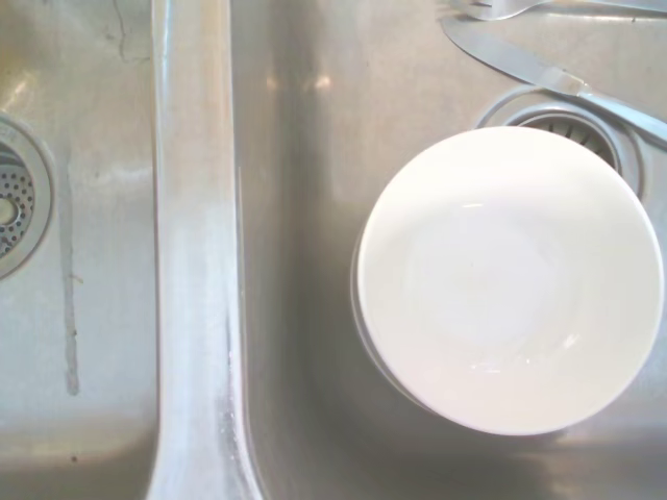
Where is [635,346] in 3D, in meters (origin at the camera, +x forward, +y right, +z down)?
(0.319, 0.148, 0.047)

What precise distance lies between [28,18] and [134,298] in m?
0.214

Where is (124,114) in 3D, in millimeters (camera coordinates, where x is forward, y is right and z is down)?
(445, -154, -99)

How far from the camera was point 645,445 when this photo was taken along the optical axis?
0.416 metres

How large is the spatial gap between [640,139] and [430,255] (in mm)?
209

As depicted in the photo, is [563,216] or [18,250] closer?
[563,216]

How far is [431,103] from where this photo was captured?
1.462 ft

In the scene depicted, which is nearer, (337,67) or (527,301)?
(527,301)

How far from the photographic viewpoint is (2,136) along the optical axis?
443 millimetres

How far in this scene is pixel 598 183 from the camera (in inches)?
12.76

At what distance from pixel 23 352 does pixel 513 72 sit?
0.393 meters

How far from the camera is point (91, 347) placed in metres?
0.434

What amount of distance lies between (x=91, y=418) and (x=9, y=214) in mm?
153

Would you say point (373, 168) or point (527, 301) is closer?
point (527, 301)

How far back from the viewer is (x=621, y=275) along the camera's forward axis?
1.073ft

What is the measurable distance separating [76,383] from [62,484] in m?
0.068

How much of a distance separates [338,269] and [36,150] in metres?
0.227

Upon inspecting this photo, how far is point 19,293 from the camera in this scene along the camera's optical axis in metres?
0.436

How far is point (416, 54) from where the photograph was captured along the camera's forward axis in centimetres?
44.7

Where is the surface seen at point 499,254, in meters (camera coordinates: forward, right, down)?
(0.340, 0.086, 0.001)

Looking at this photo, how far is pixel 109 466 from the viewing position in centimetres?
42.3
